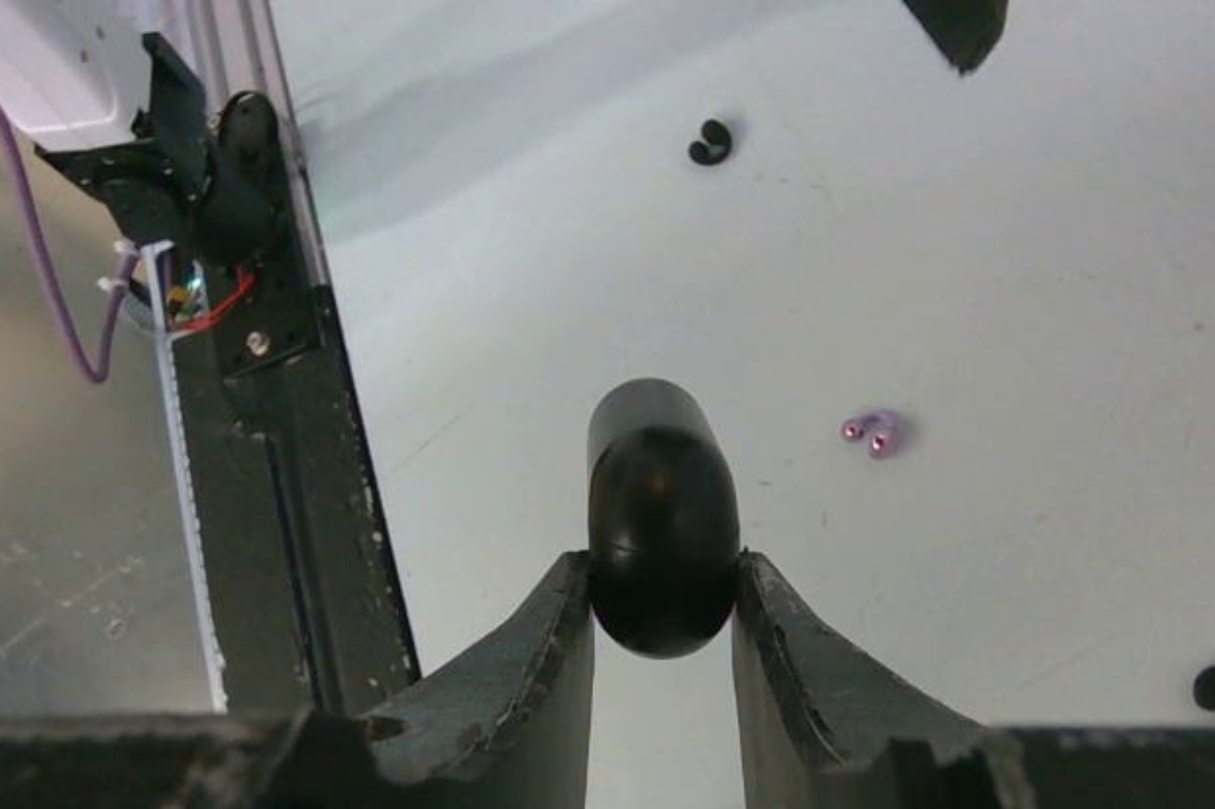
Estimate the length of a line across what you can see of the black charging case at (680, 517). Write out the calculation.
Physical size: about 2.3 cm
Edge pixels: (587, 520), (736, 516)
Size in pixels = sqrt((736 - 587)^2 + (520 - 516)^2) = 149 px
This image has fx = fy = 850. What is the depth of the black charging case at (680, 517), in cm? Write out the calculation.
Distance = focal length * physical size / size in pixels = 850 * 2.3 / 149 = 13.1 cm
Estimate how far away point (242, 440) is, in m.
0.532
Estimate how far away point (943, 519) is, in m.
0.433
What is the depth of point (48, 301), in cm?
59.7
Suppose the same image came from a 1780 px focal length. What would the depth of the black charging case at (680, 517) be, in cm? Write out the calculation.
Distance = focal length * physical size / size in pixels = 1780 * 2.3 / 149 = 27.5 cm
